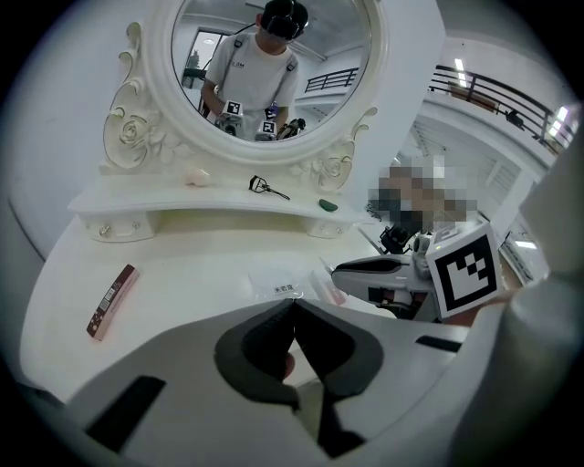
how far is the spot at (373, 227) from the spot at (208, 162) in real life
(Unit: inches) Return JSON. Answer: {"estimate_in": 160.5}
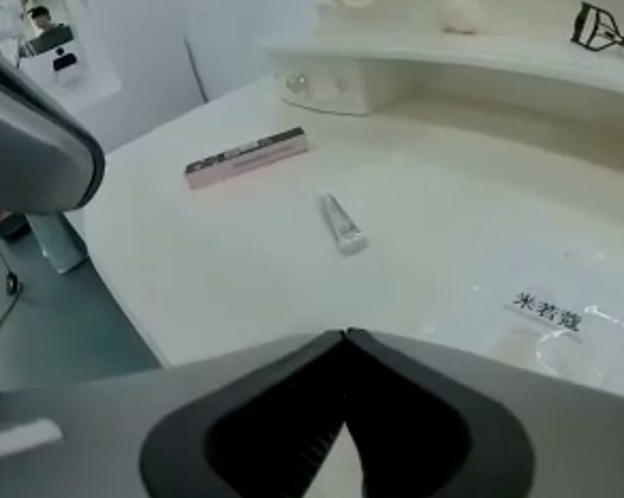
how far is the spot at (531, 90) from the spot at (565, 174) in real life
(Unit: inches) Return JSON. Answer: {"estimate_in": 4.9}
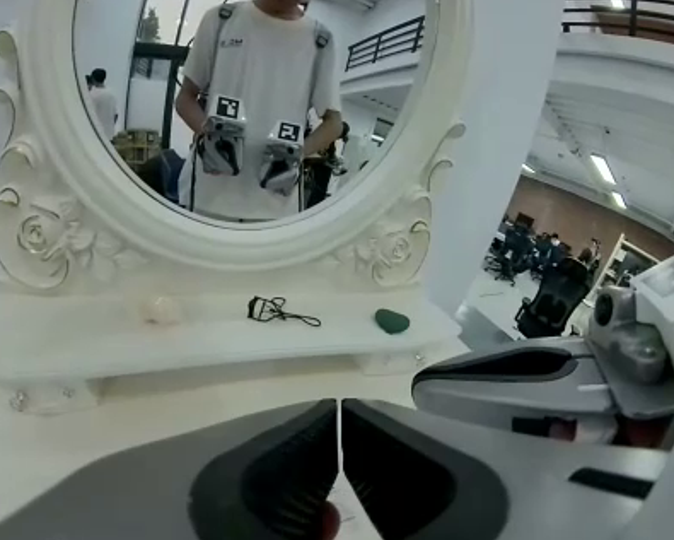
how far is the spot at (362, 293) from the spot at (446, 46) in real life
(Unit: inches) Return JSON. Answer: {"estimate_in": 16.6}
